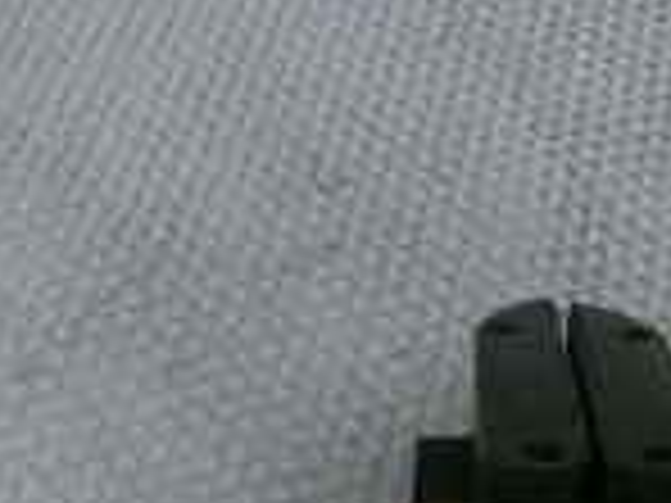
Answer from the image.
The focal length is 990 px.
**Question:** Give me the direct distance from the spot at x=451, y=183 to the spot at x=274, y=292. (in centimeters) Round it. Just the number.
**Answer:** 3

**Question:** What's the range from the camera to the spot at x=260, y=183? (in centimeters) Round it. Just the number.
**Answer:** 13

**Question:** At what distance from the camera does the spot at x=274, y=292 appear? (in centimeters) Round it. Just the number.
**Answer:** 13

